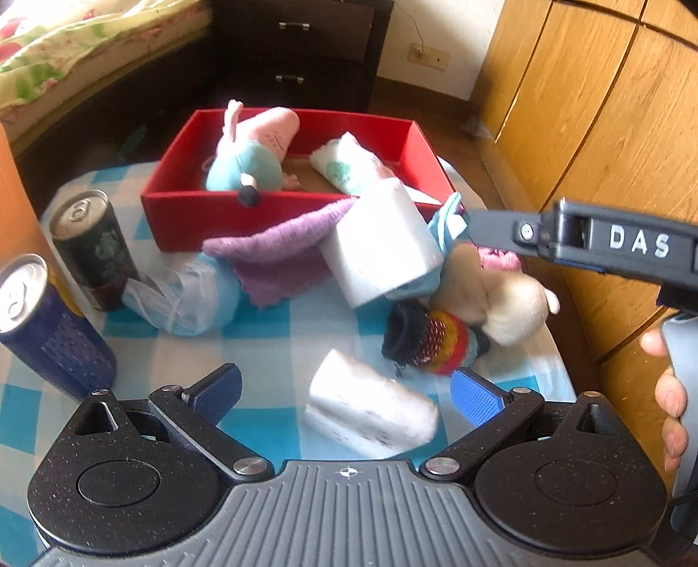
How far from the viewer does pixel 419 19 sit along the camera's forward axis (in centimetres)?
93.1

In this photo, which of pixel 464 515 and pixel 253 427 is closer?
pixel 464 515

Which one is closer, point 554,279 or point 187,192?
point 187,192

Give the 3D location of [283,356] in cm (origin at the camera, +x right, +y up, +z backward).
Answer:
(-4.9, -4.8, -24.3)

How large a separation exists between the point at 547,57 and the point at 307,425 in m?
1.031

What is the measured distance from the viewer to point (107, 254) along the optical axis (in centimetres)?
19.0

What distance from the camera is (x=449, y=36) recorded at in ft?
3.189

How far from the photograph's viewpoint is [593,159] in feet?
1.613

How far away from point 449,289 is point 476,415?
0.144m

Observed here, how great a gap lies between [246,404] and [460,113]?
146.5 centimetres

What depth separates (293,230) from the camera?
0.731 feet

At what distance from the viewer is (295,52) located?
2.584 ft

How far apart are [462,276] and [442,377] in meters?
0.084

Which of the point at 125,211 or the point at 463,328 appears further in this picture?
the point at 125,211

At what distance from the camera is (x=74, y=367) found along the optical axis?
0.477ft

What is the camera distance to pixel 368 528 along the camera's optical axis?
0.044 metres

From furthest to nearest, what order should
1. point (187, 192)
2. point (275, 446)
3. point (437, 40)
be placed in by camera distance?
point (437, 40)
point (187, 192)
point (275, 446)

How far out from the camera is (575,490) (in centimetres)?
4.5

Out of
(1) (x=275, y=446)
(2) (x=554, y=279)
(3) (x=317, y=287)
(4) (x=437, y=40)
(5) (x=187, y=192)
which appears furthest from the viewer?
(4) (x=437, y=40)

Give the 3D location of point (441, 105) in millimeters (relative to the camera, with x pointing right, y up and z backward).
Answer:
(410, 831, -1219)

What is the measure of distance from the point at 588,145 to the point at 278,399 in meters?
0.746

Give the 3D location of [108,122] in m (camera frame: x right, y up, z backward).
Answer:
(-0.498, 0.358, -0.468)

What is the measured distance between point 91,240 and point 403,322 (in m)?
0.228
